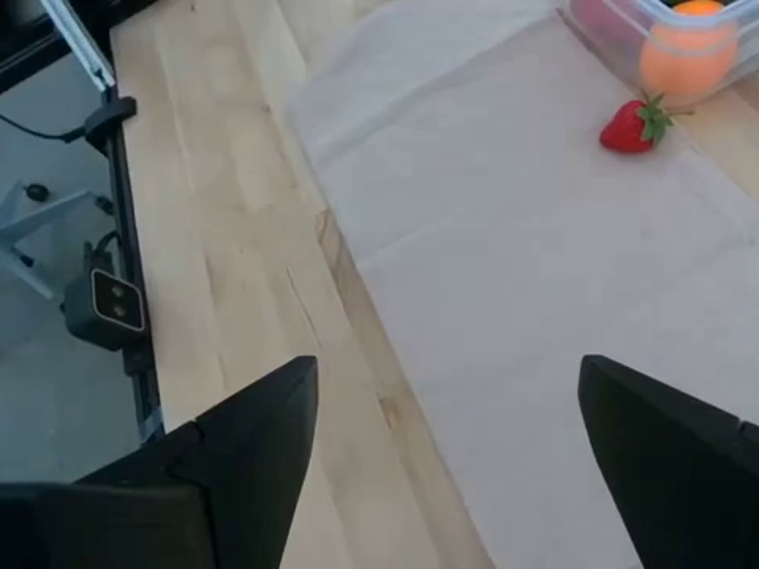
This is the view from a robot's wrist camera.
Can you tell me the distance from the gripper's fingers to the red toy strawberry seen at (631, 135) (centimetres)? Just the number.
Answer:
28.2
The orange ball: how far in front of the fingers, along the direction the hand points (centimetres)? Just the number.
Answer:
23.6
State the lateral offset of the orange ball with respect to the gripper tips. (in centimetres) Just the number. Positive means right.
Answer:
+15.5
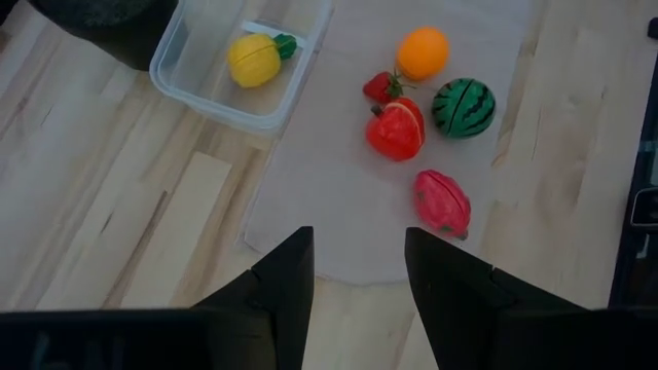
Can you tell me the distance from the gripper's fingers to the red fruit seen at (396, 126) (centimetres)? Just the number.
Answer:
23.6
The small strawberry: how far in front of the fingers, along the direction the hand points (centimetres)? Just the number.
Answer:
27.4
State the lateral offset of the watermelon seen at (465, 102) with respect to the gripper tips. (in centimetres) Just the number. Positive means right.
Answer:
+11.9
